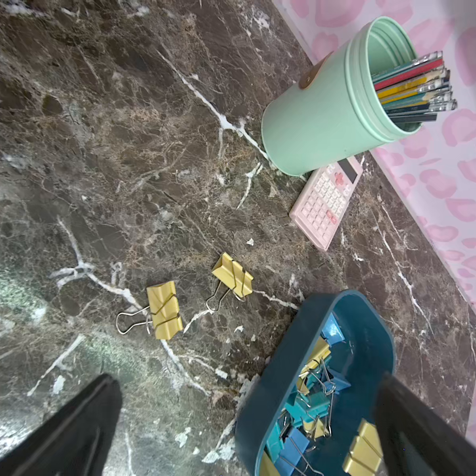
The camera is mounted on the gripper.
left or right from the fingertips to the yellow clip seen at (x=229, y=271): left
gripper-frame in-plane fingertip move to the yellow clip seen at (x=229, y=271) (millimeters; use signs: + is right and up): -19, -81
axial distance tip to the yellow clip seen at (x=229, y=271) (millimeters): 190
